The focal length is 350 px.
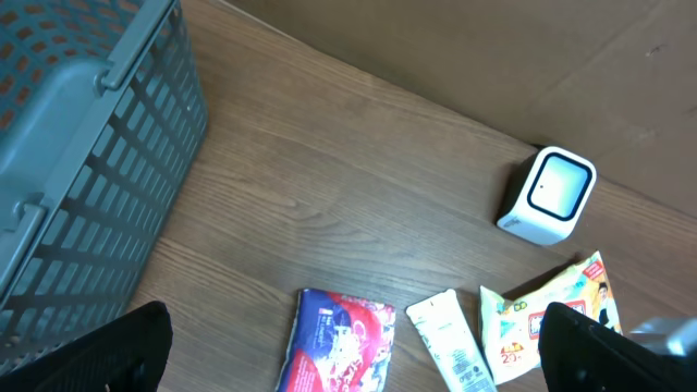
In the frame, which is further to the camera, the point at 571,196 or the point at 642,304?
the point at 642,304

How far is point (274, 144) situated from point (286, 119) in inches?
1.84

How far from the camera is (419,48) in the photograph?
20.29 inches

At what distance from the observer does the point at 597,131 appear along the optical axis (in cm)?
51.2

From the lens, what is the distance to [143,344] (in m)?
0.076

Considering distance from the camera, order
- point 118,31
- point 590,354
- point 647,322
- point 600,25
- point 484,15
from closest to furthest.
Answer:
point 590,354 → point 600,25 → point 484,15 → point 118,31 → point 647,322

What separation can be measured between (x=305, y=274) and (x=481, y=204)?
294 mm

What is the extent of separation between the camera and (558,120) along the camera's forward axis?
524 mm

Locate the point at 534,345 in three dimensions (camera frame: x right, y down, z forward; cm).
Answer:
(4.6, 3.7, 8.8)

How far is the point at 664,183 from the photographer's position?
55.1cm

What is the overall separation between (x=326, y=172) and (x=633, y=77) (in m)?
0.406

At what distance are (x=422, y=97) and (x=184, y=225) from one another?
424mm

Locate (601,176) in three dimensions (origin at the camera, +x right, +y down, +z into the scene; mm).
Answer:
(429, -34, 597)

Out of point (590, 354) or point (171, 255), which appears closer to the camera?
point (590, 354)

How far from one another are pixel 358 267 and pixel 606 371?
1.470 feet

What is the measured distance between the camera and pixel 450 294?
51.0 cm

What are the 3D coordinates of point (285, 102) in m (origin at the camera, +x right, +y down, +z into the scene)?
(-0.102, -0.150, 0.566)

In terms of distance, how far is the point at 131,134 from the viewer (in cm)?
31.2

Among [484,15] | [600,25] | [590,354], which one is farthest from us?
[484,15]

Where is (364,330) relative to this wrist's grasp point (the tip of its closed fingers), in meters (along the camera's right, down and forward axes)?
(0.019, 0.128, 0.332)

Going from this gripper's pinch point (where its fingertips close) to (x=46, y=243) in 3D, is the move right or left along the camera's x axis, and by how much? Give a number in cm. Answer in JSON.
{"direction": "left", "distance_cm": 21.6}

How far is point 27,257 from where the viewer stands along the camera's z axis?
0.219 metres

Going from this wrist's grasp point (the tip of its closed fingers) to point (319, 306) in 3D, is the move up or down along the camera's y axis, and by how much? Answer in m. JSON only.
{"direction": "down", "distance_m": 0.100}

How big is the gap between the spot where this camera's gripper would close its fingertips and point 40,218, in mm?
227

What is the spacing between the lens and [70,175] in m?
0.236

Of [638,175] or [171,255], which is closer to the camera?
[171,255]

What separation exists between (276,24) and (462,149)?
37.6 cm
